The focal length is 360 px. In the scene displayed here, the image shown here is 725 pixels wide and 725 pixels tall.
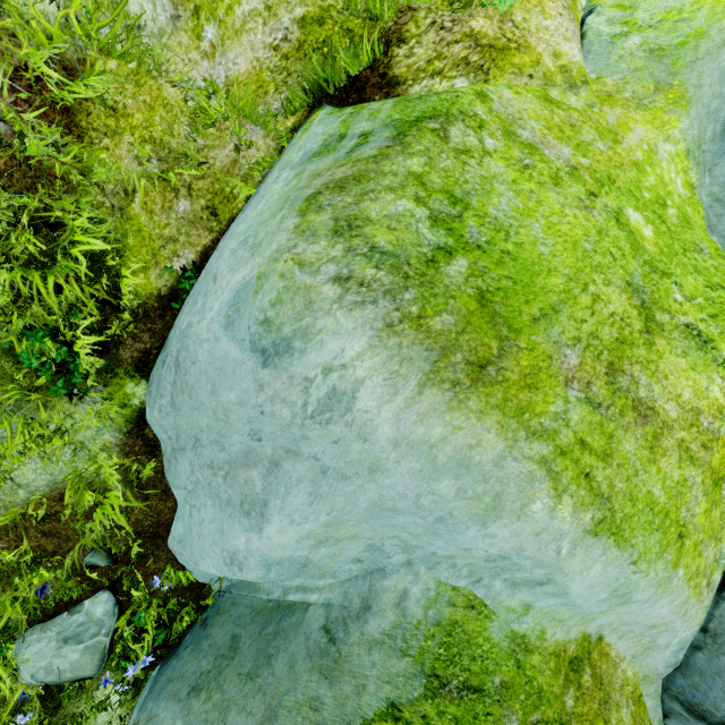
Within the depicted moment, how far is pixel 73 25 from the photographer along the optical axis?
226cm

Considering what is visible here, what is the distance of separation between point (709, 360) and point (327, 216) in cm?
255

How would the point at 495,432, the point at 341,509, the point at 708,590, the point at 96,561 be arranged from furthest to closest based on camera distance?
the point at 96,561
the point at 708,590
the point at 341,509
the point at 495,432

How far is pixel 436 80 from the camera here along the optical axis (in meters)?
2.83

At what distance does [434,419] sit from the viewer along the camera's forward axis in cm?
170

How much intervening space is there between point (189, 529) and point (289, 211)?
245 centimetres

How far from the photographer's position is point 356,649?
6.75 ft

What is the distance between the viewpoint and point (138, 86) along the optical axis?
8.20 feet

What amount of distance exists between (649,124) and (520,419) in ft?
10.2

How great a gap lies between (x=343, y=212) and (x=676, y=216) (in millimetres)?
2763

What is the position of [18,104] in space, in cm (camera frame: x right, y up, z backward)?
(-208, 156, -220)

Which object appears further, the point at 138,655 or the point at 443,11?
the point at 138,655

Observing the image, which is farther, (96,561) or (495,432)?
(96,561)

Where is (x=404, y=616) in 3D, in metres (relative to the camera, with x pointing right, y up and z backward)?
(0.24, -1.42, -2.03)

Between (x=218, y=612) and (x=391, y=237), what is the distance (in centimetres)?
312

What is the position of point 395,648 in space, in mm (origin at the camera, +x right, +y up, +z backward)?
(183, -1564, -1982)

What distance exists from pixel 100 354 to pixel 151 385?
42cm

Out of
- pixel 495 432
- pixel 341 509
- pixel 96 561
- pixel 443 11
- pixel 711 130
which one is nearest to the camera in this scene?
pixel 495 432

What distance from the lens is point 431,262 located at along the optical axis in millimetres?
1835

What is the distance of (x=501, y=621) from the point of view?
199cm

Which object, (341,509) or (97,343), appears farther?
(97,343)

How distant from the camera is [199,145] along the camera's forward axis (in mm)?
2787

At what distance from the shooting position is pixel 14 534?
2668mm
